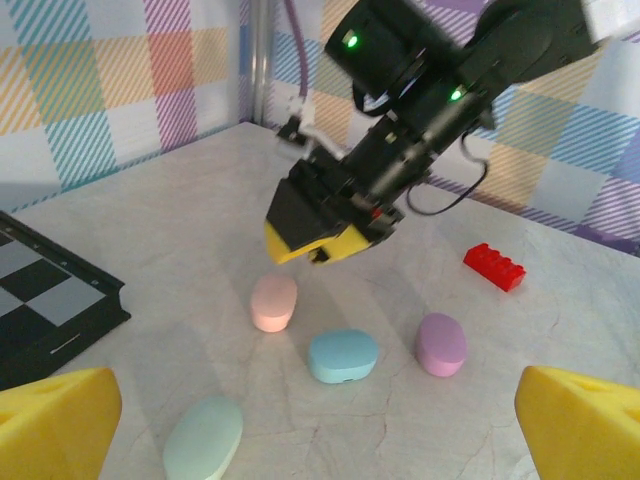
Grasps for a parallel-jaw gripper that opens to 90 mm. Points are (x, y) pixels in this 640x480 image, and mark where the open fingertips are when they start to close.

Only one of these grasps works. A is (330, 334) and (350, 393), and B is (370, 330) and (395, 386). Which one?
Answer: A

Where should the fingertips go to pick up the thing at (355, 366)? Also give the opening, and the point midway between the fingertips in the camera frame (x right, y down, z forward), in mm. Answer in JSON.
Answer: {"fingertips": [[326, 328], [357, 402]], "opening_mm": 77, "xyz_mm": [23, 104, 337]}

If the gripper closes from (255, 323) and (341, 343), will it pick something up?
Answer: No

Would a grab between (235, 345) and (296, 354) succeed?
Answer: No

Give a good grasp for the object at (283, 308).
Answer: [[241, 304], [305, 313]]

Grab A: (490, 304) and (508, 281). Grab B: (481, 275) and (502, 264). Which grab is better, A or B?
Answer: B

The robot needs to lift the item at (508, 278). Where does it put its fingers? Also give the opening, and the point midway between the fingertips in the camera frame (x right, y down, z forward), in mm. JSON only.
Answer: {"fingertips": [[461, 250], [529, 288]], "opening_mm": 90, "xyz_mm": [220, 33, 479]}

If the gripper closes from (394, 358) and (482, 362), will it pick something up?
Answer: Yes

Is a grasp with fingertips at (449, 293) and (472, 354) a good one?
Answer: No

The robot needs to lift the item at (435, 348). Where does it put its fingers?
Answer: [[402, 343], [469, 355]]

